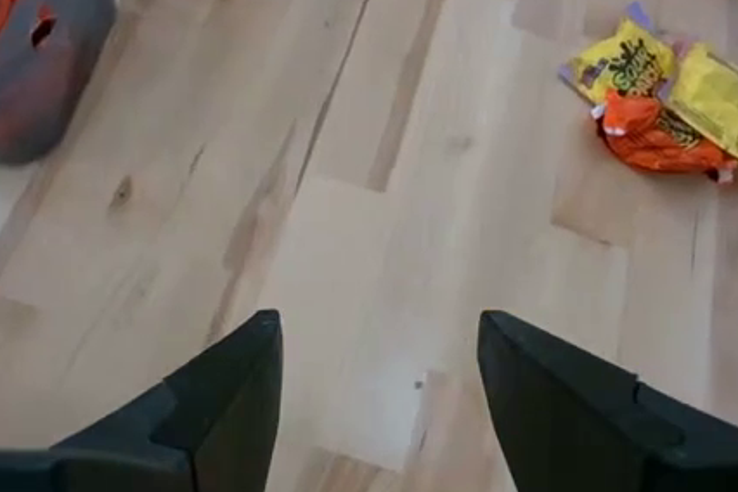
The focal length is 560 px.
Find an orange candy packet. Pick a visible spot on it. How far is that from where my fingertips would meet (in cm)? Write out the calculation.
Where the fingertips would meet: pixel (384, 334), depth: about 11.0 cm
Orange candy packet: pixel (652, 141), depth: about 30.2 cm
Ahead = object depth - fingertip depth = 30.2 - 11.0 = 19.2 cm
Right of the fingertips: about 16.3 cm
Down from the fingertips: about -7.1 cm
Straight-line distance = sqrt(ahead^2 + right^2 + down^2) = sqrt(19.2^2 + 16.3^2 + (-7.1)^2) = 26.2 cm
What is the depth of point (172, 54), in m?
0.317
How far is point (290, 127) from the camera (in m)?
0.305
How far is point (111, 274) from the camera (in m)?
0.269
